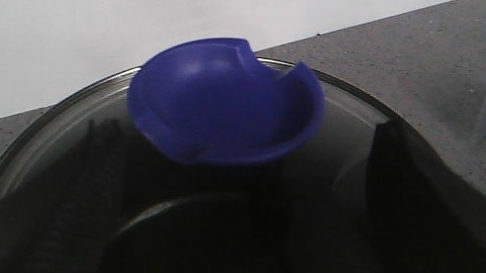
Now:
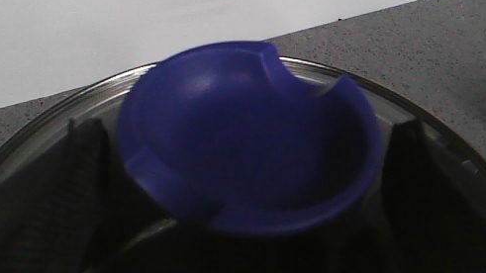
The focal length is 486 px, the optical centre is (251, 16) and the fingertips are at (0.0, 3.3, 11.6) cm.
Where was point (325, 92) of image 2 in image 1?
[285, 74]
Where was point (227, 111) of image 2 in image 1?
[210, 90]
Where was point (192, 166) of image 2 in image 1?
[184, 127]
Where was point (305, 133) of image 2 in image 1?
[270, 104]
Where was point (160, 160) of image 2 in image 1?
[161, 119]
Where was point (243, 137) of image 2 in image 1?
[223, 108]
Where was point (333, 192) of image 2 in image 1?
[288, 140]
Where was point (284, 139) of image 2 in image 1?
[254, 109]
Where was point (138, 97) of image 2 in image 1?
[142, 78]
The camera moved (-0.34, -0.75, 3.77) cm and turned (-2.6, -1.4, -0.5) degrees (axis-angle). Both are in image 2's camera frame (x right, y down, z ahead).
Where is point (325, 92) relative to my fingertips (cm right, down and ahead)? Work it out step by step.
Match in image 1: (285, 74)
Lens distortion: small
Without the rotation = (285, 74) rotated by (2.6, 1.4, 0.5) degrees = (296, 52)
Shift in y = 52 − 92 = -40 px
Pixels from centre = 52 − 16 = 36 px
Depth = (focal length × move down − pixels from centre × move ahead) / shift = (486 × (-0.75) − 36 × 3.77) / (-40) = (-364.5 − 135.72) / (-40) = -500.22 / (-40) = 12.5 cm
Right of the camera = (x − centre x) × depth / focal length = (325 − 251) × 12.5 / 486 = 1.9 cm
Down from the camera = (y − centre y) × depth / focal length = (92 − 16) × 12.5 / 486 = 2.0 cm
From the fingertips = (right, down, depth) − fingertips = (1.9, 2.0, 12.5) − (0.0, 3.3, 11.6) = (1.9, -1.3, 0.9) cm
If I closed now, would that point be between the fingertips? maybe
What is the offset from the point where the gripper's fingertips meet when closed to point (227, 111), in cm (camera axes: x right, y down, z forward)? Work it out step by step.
Match in image 1: (210, 90)
Lens distortion: small
Without the rotation = (210, 90) rotated by (2.6, 1.4, 0.5) degrees = (222, 67)
Shift in y = 67 − 111 = -44 px
Pixels from centre = 67 − 16 = 51 px
Depth = (focal length × move down − pixels from centre × move ahead) / shift = (486 × (-0.75) − 51 × 3.77) / (-44) = (-364.5 − 192.27) / (-44) = -556.77 / (-44) = 12.7 cm
Right of the camera = (x − centre x) × depth / focal length = (227 − 251) × 12.7 / 486 = -0.6 cm
Down from the camera = (y − centre y) × depth / focal length = (111 − 16) × 12.7 / 486 = 2.5 cm
From the fingertips = (right, down, depth) − fingertips = (-0.6, 2.5, 12.7) − (0.0, 3.3, 11.6) = (-0.6, -0.8, 1.1) cm
If I closed now, would that point be between the fingertips? maybe
